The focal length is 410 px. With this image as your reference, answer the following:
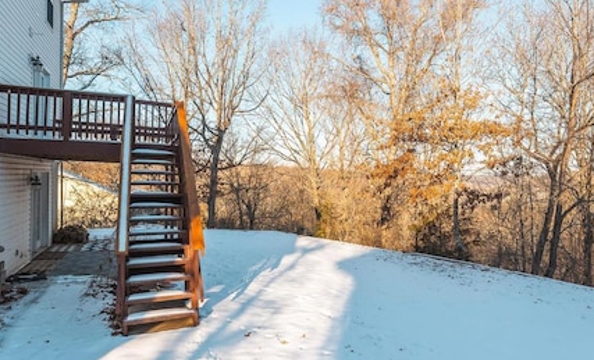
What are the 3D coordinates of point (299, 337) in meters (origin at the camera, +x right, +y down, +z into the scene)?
(0.06, 2.03, 5.42)

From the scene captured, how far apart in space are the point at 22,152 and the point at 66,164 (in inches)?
715

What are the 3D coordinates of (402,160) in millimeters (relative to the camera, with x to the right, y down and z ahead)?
(3464, -647, 12905)

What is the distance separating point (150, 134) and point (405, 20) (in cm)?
1056

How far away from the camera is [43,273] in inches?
333

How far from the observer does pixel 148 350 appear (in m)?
4.80

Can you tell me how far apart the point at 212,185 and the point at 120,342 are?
1285cm

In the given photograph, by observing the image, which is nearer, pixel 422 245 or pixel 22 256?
pixel 22 256

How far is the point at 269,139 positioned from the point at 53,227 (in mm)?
10263

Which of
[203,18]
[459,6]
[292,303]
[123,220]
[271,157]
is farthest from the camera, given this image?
[271,157]

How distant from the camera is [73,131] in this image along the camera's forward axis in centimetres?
740

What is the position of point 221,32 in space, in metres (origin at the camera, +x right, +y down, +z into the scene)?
(-3.17, -6.34, 17.31)

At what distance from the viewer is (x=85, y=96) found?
7.46 m

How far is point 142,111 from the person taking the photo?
9433mm

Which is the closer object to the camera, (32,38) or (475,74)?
(32,38)

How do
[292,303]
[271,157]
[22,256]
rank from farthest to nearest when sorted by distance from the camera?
[271,157] → [22,256] → [292,303]

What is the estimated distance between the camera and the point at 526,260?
1699 centimetres

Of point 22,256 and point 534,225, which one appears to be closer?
point 22,256

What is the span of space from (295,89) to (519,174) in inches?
417

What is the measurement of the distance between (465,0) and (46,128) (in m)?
12.5

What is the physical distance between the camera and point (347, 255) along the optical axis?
1146 cm

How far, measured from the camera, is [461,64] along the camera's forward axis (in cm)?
1268

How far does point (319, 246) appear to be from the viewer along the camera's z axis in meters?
12.3
